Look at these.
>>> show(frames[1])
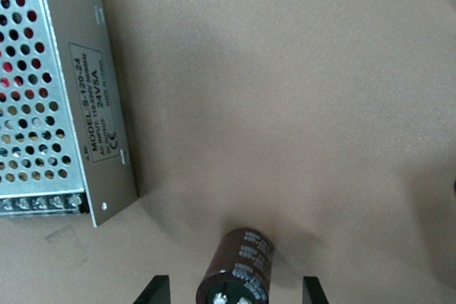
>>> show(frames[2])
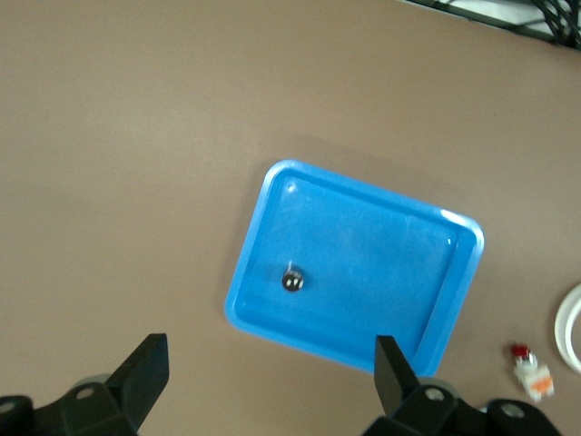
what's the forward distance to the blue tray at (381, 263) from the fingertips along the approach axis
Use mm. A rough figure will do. 374 mm
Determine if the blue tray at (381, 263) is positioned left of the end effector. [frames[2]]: No
